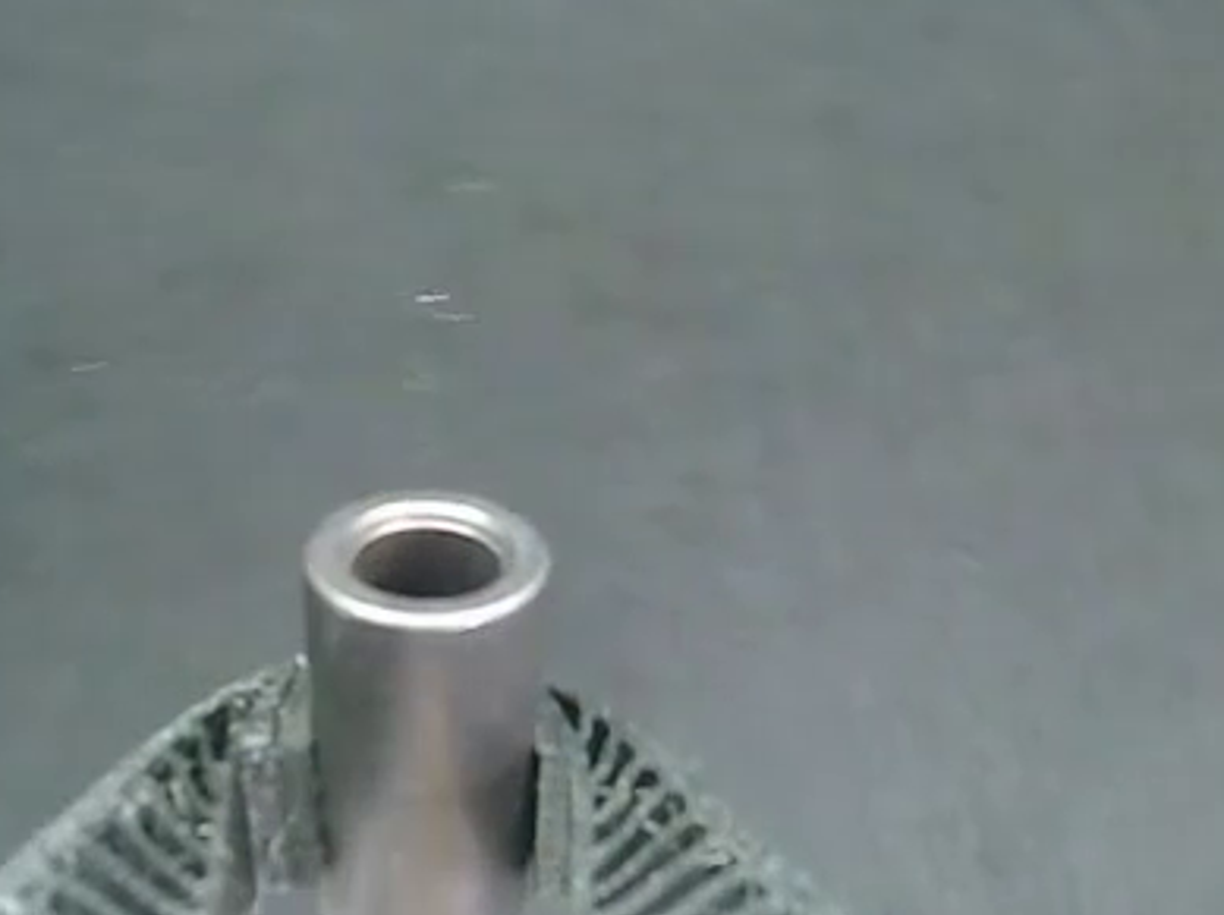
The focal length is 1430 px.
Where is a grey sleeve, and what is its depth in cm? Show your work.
Position in the image: (423, 705)
Edges: (313, 727), (533, 727)
Span in pixels = 533 − 313 = 220 px
True span ≈ 1.8 cm
Depth = focal length × true span ÷ span in pixels = 1430 × 1.8 ÷ 220 = 11.7 cm
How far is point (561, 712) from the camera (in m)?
0.125
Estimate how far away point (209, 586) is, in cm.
22.9
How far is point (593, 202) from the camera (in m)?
0.240
